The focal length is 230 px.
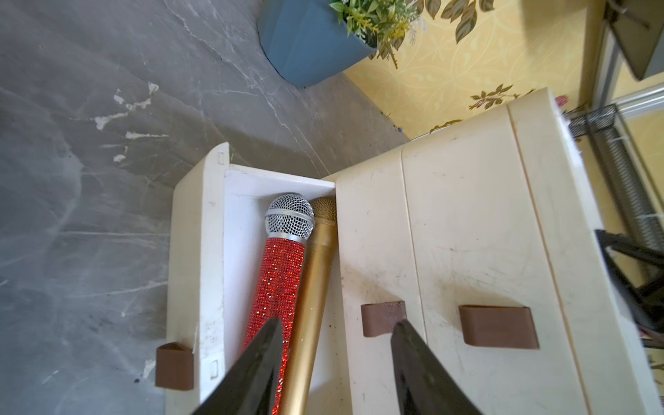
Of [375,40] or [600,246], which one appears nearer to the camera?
[600,246]

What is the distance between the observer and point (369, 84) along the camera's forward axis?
1.698ft

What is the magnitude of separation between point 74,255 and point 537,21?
660 mm

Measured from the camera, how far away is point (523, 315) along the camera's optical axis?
0.133 m

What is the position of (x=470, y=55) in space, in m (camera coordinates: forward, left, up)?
(0.457, -0.269, 0.270)

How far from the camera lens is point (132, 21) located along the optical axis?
204 millimetres

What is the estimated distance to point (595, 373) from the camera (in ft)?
0.372

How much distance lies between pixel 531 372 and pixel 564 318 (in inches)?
1.36

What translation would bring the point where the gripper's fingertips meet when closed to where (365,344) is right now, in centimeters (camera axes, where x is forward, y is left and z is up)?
(10.9, -2.7, -6.8)

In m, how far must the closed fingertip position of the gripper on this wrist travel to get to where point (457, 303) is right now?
0.107

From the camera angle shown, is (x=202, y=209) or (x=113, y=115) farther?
(x=113, y=115)

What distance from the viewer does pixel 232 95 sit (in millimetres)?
265

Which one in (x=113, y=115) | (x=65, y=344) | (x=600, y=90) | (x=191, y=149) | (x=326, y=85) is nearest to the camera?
(x=65, y=344)

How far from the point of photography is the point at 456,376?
154 millimetres

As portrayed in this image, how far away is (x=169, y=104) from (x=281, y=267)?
0.573 ft

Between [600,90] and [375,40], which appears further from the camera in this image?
[600,90]

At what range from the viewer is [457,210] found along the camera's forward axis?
166 millimetres

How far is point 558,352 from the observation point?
124mm

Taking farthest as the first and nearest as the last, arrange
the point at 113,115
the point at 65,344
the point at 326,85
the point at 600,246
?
the point at 326,85 > the point at 113,115 > the point at 65,344 > the point at 600,246

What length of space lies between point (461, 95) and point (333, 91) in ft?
1.094

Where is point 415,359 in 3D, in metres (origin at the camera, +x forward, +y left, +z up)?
(0.072, -0.025, -0.046)

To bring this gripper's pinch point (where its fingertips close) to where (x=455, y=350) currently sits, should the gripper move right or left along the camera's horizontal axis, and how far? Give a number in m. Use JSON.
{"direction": "right", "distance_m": 0.082}

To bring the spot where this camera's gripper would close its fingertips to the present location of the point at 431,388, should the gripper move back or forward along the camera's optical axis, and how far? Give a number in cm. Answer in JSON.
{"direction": "back", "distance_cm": 3.3}

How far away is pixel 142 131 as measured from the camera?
0.194 m

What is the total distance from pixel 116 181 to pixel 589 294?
0.306 m

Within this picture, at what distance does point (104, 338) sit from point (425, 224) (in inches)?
9.35

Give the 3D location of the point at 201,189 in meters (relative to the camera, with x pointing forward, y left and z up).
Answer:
(0.150, 0.086, 0.007)
